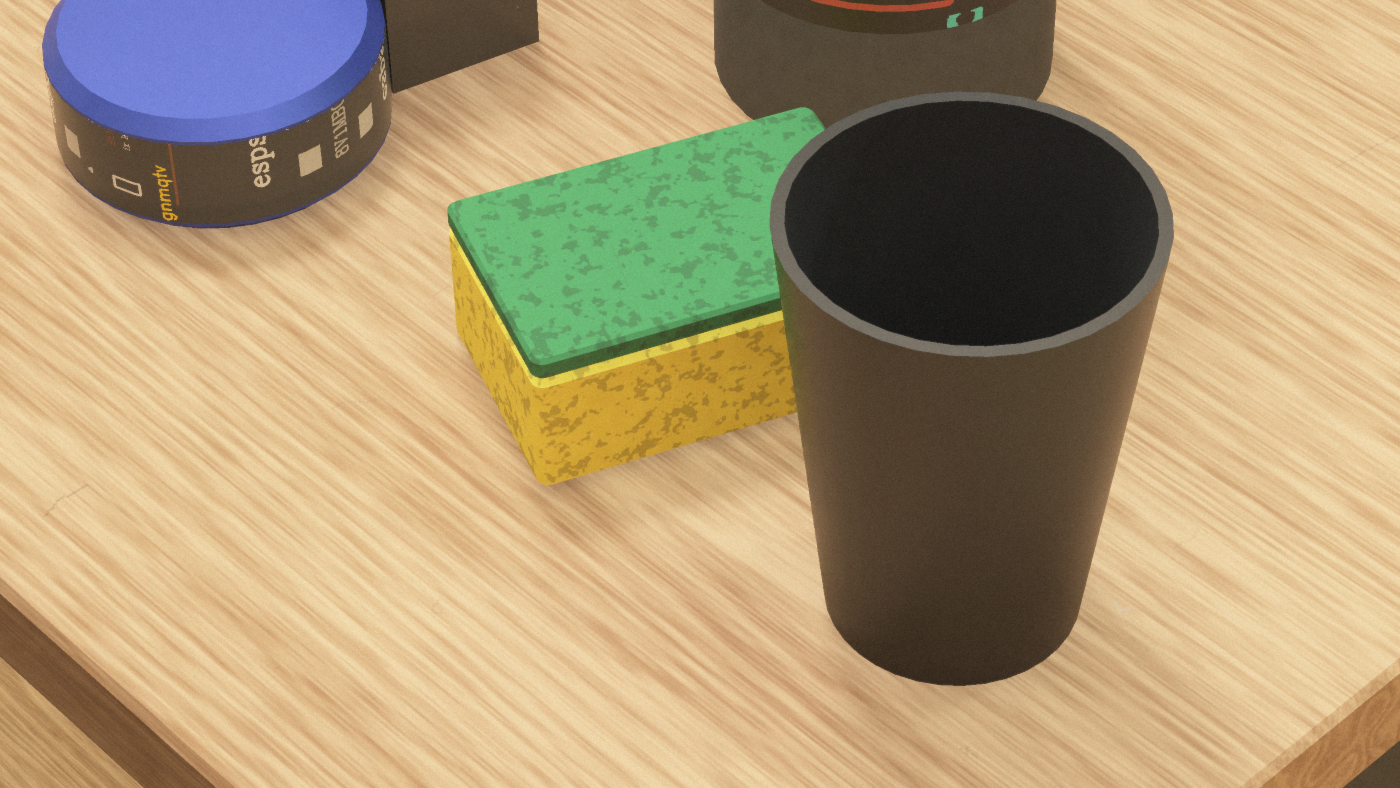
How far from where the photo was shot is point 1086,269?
0.78m

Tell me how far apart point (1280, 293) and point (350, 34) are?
0.775 ft

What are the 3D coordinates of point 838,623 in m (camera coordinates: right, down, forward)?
(0.030, 0.050, 0.806)

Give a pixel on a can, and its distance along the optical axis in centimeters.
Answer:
[217,103], 89.0 centimeters

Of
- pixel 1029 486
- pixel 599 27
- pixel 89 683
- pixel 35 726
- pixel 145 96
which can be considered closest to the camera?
pixel 1029 486

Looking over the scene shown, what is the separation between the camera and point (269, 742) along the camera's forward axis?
2.586 ft

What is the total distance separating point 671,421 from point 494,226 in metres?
0.06

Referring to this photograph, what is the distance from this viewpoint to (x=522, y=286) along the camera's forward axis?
0.83m

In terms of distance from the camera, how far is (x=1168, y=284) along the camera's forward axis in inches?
35.07

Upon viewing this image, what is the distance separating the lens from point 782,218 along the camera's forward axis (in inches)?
29.28

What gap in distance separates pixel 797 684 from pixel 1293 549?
0.389 feet

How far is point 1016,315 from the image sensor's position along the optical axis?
80.0 cm

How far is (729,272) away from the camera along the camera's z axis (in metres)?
0.83

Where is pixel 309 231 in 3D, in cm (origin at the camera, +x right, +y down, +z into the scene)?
(-9.6, -4.0, 90.9)

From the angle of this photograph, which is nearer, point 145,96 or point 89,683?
point 89,683

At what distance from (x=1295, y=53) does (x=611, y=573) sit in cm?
25.3

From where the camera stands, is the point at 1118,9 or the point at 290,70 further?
the point at 1118,9

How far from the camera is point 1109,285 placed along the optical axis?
30.48 inches
